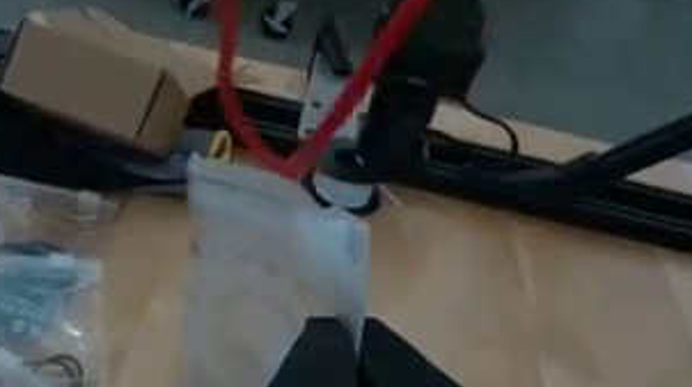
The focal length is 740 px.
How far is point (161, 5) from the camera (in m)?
2.746
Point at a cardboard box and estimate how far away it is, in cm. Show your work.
Pixel: (92, 72)
Edges: (16, 38), (186, 107)
Apparent size = √((186 − 16)² + (107 − 38)²) = 183 px
Actual size ≈ 12.2 cm
Depth = focal length × actual size ÷ apparent size = 740 × 12.2 ÷ 183 = 49.3 cm
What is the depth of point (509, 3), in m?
3.587
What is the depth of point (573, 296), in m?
0.558
